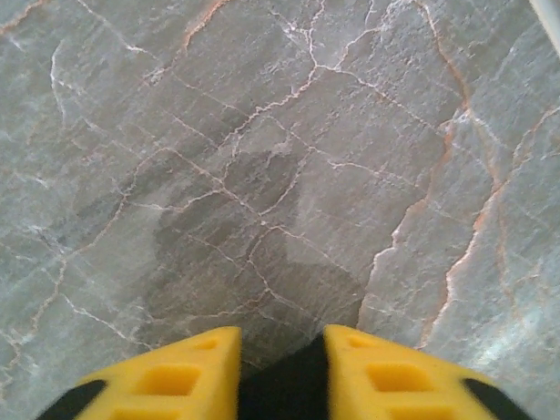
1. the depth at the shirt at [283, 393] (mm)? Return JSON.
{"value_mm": 97}
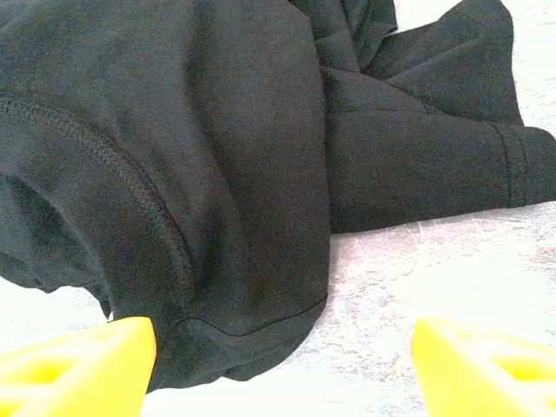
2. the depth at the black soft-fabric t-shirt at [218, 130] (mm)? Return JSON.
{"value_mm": 144}
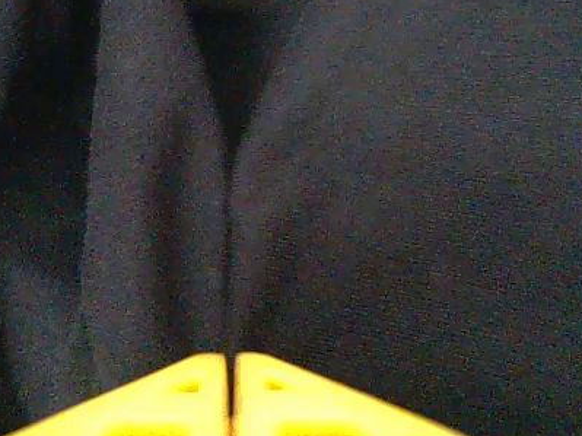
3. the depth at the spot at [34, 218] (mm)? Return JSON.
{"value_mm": 138}
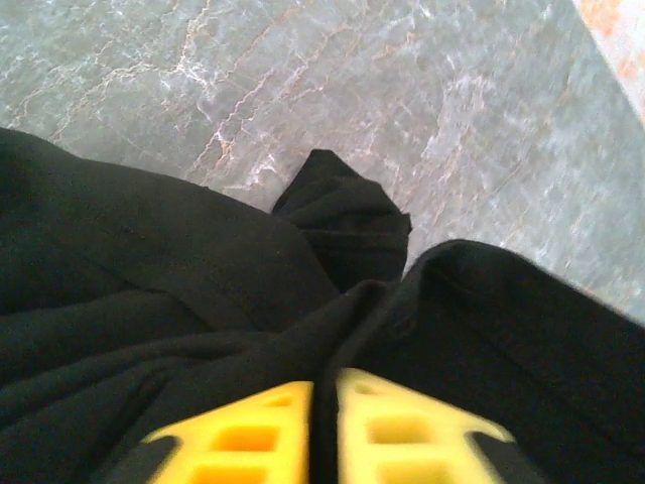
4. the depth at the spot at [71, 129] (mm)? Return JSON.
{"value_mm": 201}
